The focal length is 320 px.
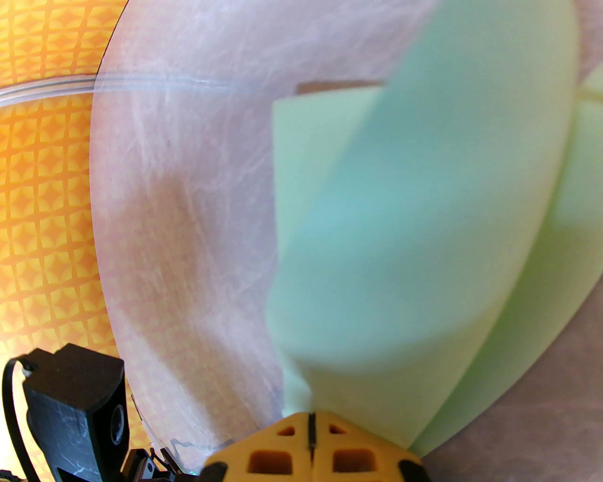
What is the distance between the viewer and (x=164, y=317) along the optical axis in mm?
199

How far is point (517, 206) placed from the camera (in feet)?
0.14

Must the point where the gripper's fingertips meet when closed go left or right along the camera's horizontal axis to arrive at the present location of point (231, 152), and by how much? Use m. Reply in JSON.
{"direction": "left", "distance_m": 0.028}

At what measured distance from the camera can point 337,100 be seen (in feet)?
0.21

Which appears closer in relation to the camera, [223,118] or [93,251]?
[223,118]

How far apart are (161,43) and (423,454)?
232 mm

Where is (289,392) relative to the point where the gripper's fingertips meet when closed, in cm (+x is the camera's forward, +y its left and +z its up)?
(0.8, 0.8, 0.5)

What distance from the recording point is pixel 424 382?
61 millimetres

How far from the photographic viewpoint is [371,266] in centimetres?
6.6

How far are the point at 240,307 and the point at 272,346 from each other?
0.02 metres

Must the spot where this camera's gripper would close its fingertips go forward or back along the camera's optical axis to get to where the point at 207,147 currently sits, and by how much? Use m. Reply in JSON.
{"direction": "forward", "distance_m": 0.022}

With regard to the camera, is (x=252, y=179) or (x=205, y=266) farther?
(x=205, y=266)

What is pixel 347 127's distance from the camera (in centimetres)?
6.3

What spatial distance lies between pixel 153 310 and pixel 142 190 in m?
0.09

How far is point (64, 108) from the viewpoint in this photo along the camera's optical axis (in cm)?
43.5

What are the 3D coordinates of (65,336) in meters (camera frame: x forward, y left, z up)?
(0.488, 0.503, -0.157)

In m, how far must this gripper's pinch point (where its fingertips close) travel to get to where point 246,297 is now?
0.05

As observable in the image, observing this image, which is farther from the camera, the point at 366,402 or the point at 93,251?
the point at 93,251

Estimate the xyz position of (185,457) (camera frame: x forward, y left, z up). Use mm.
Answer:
(317, 155, -250)

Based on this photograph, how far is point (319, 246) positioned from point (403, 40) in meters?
0.05

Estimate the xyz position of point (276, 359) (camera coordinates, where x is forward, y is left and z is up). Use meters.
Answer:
(0.104, 0.011, -0.034)

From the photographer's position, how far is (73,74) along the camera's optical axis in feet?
1.32

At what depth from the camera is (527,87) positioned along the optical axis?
3.6cm

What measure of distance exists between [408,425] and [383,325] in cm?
2.7

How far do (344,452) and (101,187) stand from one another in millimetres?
413

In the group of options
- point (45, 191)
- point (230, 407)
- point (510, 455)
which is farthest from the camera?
point (45, 191)

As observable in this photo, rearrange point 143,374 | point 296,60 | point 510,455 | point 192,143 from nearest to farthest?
point 510,455 → point 296,60 → point 192,143 → point 143,374
